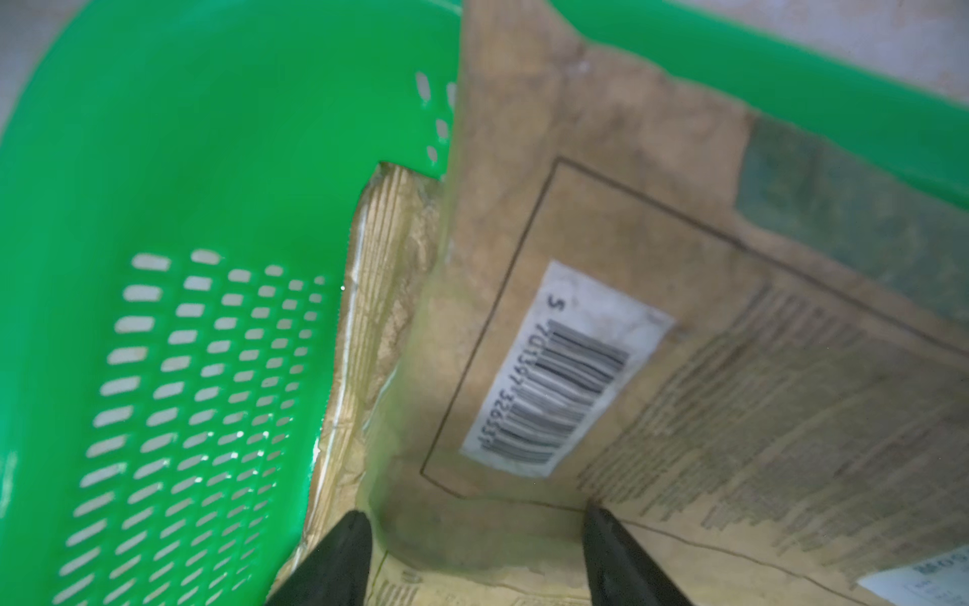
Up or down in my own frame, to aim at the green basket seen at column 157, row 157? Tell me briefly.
Should be up.
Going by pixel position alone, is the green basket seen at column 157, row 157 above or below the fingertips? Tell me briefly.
The green basket seen at column 157, row 157 appears above the fingertips in the picture.
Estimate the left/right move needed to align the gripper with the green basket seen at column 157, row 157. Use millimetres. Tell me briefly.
I'd say 65 millimeters left.
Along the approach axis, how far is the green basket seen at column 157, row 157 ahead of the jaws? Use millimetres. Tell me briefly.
Approximately 11 millimeters.
